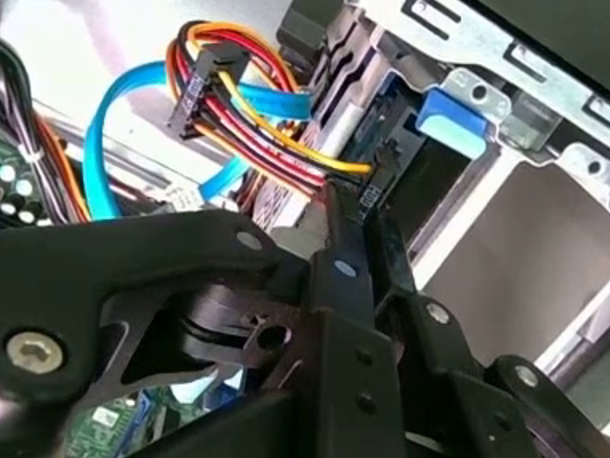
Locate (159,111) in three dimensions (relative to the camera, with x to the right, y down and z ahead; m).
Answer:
(-0.070, -0.056, 0.307)

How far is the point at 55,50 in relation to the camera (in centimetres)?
29.5

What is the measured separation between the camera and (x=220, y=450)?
74mm

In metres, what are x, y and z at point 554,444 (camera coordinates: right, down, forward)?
(0.041, 0.036, 0.102)

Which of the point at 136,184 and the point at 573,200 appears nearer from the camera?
the point at 573,200

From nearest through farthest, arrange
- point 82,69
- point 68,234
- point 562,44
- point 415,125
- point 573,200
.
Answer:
point 68,234
point 562,44
point 415,125
point 573,200
point 82,69

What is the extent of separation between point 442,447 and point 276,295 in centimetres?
3.9

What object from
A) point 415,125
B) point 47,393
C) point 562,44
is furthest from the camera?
point 415,125

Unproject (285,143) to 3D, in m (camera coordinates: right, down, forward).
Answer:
(-0.005, -0.021, 0.158)

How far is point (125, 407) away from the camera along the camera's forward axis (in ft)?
1.192

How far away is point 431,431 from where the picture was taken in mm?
98

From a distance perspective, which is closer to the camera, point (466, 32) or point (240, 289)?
point (240, 289)

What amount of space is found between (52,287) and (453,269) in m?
0.236

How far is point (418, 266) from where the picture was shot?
17.1cm

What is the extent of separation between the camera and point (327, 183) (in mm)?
158

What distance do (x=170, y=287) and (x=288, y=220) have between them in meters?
0.084

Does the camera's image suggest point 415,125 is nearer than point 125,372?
No

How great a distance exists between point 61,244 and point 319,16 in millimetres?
72

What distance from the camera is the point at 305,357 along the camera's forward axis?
3.67 inches

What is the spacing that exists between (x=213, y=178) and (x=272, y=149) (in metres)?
0.109

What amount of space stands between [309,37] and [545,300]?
0.127 metres

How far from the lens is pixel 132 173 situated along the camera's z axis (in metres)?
0.320

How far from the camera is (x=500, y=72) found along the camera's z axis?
136 millimetres
